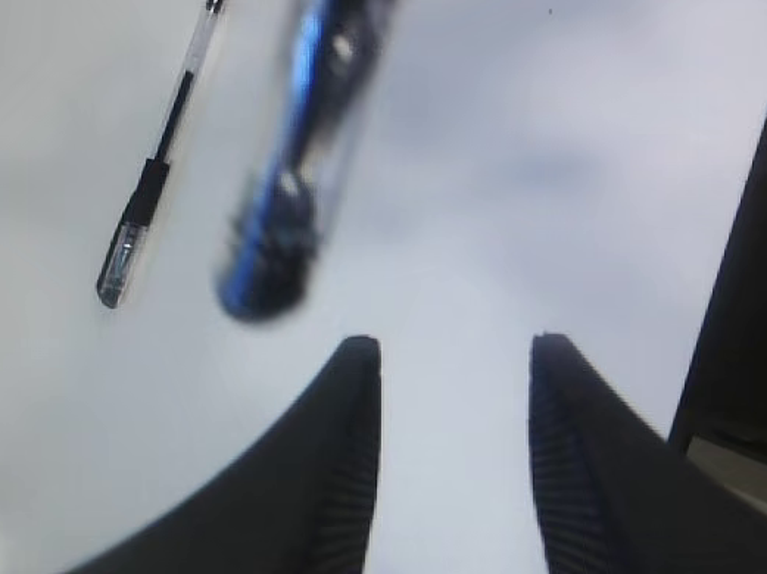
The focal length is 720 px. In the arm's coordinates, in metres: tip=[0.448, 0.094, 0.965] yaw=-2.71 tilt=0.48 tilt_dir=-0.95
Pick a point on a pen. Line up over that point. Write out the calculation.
Pen: pixel (142, 205)
Spot straight below the gripper: (493, 316)
Error right in the image: about -0.156 m
Error up in the image: about 0.048 m
Image right, in the arm's axes = (cos(yaw), sin(yaw)) = (cos(-2.71), sin(-2.71)) = (-0.908, -0.418)
Image up, in the arm's axes = (-sin(yaw), cos(yaw)) = (0.418, -0.908)
Move = error right * image right + error up * image up = -0.156 * (-0.908, -0.418) + 0.048 * (0.418, -0.908) = (0.162, 0.022) m
Target = tip + move = (0.448, 0.094) + (0.162, 0.022) = (0.610, 0.116) m
Distance to move = sqrt(0.162^2 + 0.022^2) = 0.163 m
Lined up to begin with (within 0.02 m)? 0.163 >= 0.02, so no
